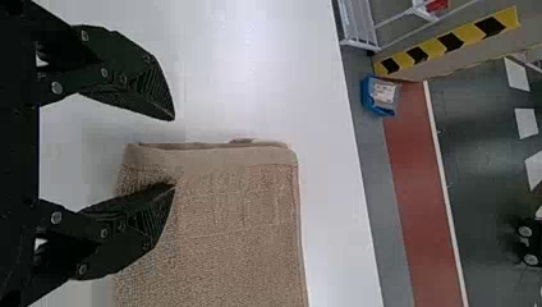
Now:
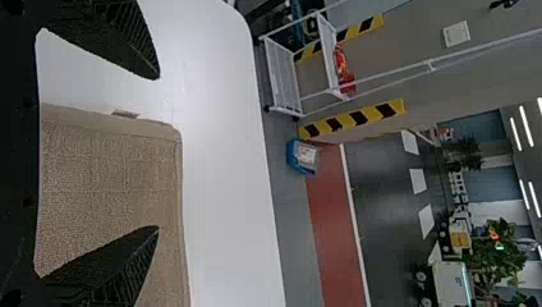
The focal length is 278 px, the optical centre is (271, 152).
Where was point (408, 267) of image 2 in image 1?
[508, 220]
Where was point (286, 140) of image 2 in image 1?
[361, 79]
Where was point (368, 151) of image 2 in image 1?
[460, 89]
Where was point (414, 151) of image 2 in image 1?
[523, 87]
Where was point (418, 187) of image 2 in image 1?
[526, 130]
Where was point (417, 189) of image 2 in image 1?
[524, 134]
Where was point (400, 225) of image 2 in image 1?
[499, 174]
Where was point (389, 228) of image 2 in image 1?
[484, 177]
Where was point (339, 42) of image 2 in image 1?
out of view
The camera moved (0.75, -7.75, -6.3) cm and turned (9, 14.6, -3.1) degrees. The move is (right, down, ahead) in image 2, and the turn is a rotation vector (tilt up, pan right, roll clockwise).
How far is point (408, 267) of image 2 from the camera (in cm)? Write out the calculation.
Match in image 1: (508, 220)
Lens distortion: small
Corrected for the turn = (508, 220) rotated by (-9, -14.6, 3.1) degrees = (409, 263)
Disparity in y = 263 - 267 = -4 px, too small to triangulate
Estimated depth: about 426.0 cm
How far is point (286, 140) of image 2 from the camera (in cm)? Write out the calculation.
Match in image 1: (361, 79)
Lens distortion: small
Corrected for the turn = (361, 79) rotated by (-9, -14.6, 3.1) degrees = (288, 129)
Disparity in y = 129 - 140 = -11 px
Pixels from centre = 129 - 152 = -23 px
Depth = (focal length * move down - pixels from centre * move ahead) / disparity = (278 * (-7.75) - (-23) * (-6.3)) / (-11) = (-2154.5 - 144.9) / (-11) = -2299.4 / (-11) = 209.0 cm
